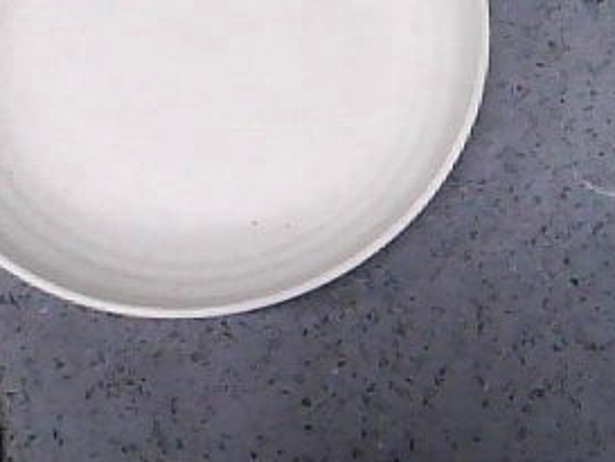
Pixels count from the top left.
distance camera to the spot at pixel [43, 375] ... 35.8 cm.
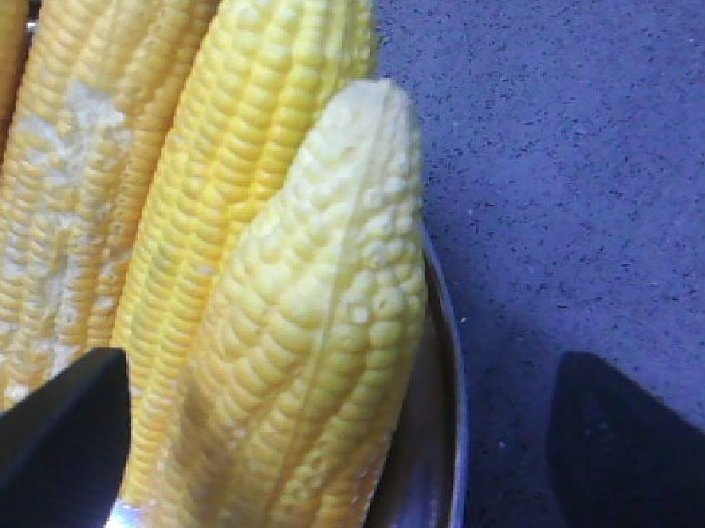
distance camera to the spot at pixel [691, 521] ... 7.6 cm.
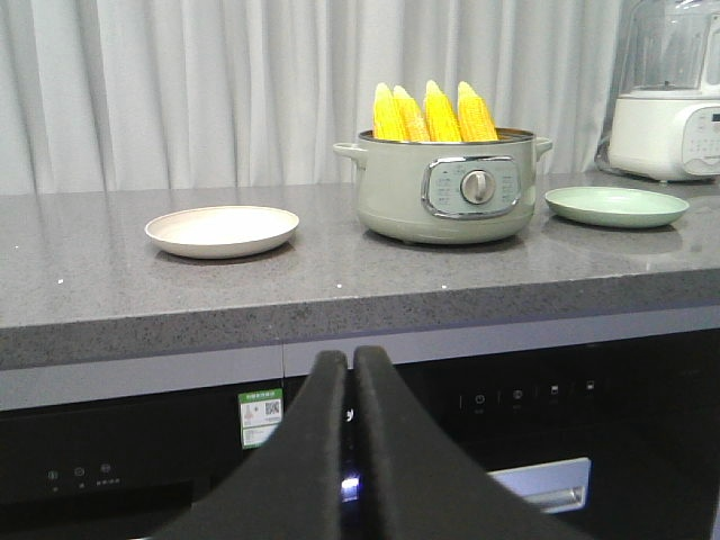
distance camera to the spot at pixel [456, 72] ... 114.1 cm.
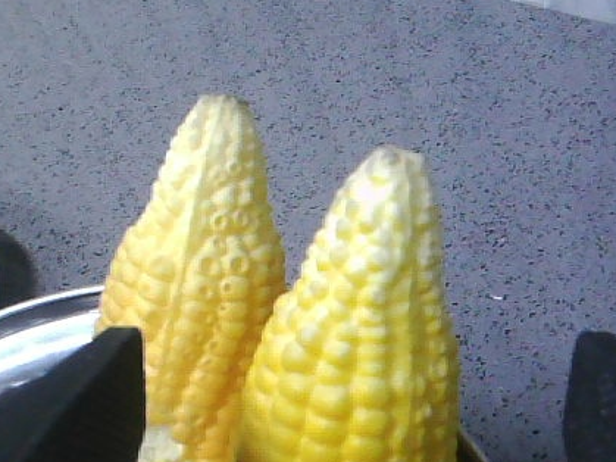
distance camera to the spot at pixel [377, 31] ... 48.2 cm.
